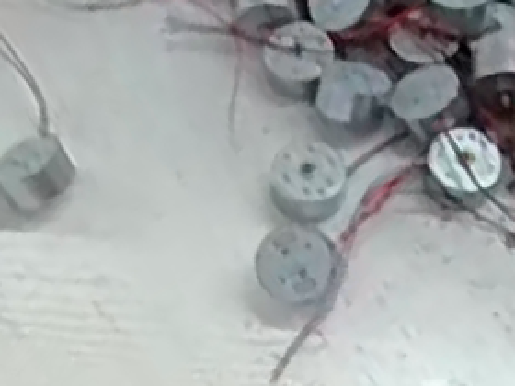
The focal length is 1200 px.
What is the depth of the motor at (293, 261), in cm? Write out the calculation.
Endpoints: (254, 263), (343, 263)
Actual size ≈ 2.8 cm
Size in the image = 343 − 254 = 89 px
Distance = focal length × actual size / size in the image = 1200 × 2.8 / 89 = 37.8 cm
